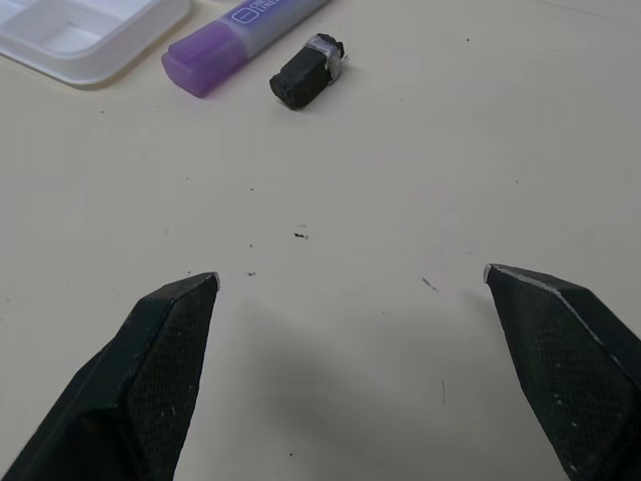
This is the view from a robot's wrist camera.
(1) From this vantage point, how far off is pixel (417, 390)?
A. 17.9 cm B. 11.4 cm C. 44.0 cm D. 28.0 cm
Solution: B.
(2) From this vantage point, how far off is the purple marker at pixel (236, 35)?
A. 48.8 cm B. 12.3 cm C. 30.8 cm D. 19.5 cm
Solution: D.
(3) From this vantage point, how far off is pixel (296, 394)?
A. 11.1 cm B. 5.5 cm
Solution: A.
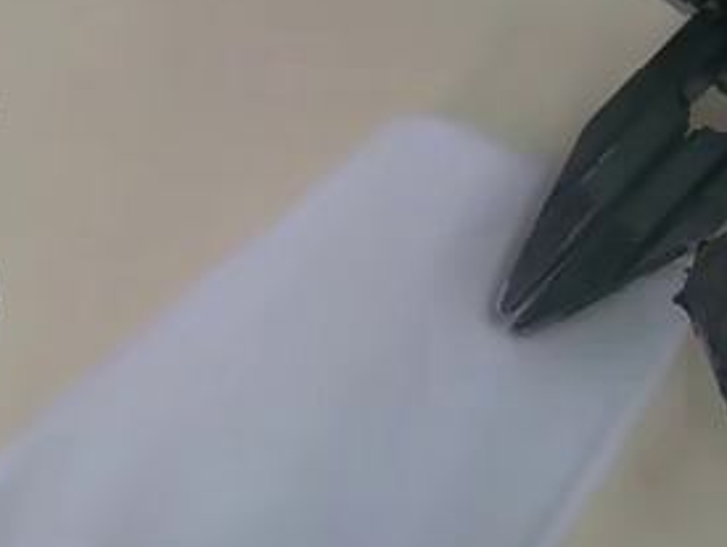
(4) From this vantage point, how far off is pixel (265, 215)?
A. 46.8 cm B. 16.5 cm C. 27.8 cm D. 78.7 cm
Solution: C.
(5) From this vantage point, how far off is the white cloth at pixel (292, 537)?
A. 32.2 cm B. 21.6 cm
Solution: B.
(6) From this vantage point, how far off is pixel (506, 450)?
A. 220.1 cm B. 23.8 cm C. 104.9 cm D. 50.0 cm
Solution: B.
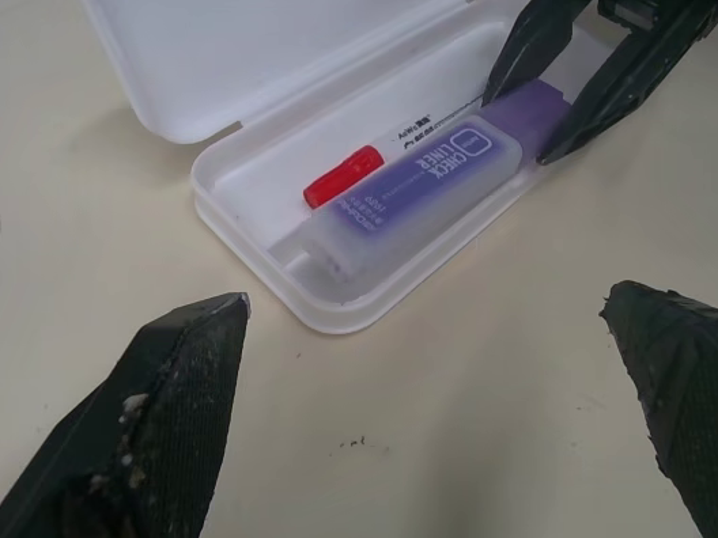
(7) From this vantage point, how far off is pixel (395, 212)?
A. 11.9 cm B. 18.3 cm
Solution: B.
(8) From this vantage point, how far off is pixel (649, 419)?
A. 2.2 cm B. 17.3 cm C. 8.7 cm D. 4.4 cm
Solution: C.
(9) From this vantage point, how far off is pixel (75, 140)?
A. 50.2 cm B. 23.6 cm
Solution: B.
